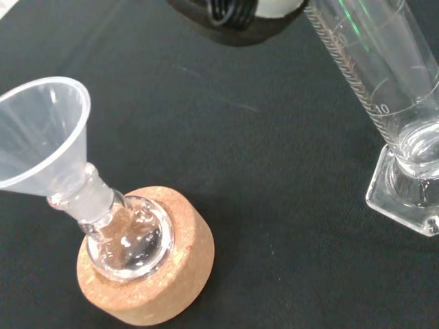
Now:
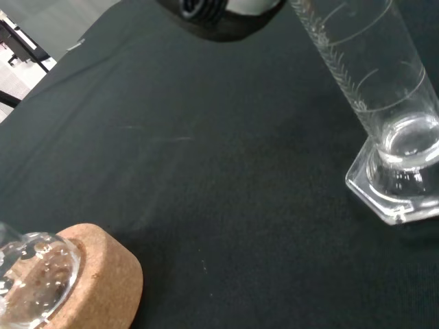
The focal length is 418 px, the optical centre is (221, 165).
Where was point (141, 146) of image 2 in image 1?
[199, 99]
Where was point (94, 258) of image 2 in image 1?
[185, 229]
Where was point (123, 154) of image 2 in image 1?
[180, 102]
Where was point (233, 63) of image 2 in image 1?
[300, 31]
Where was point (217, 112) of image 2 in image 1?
[282, 88]
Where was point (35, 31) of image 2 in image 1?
out of view
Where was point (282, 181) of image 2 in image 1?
[347, 191]
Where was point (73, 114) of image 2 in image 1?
[111, 24]
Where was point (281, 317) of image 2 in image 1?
[341, 314]
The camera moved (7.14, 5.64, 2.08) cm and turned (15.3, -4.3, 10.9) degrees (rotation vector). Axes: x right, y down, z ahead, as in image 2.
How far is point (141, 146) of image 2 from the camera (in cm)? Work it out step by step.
Same point in image 1: (199, 99)
Lens distortion: small
Corrected for the turn = (199, 99) rotated by (-15.3, 4.3, -10.9) degrees = (229, 213)
Shift in x = 229 - 141 = 88 px
Pixels from centre = 229 - 221 = 8 px
Depth = (focal length × move right - pixels from centre × move ahead) / shift = (418 × 7.14 - 8 × 2.08) / 88 = (2984.52 - 16.64) / 88 = 2967.88 / 88 = 33.7 cm
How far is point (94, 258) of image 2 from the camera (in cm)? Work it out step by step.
Same point in image 1: (185, 229)
Lens distortion: small
Corrected for the turn = (185, 229) rotated by (-15.3, 4.3, -10.9) degrees = (240, 353)
Shift in x = 240 - 94 = 146 px
Pixels from centre = 240 - 221 = 19 px
Depth = (focal length × move right - pixels from centre × move ahead) / shift = (418 × 7.14 - 19 × 2.08) / 146 = (2984.52 - 39.52) / 146 = 2945 / 146 = 20.2 cm
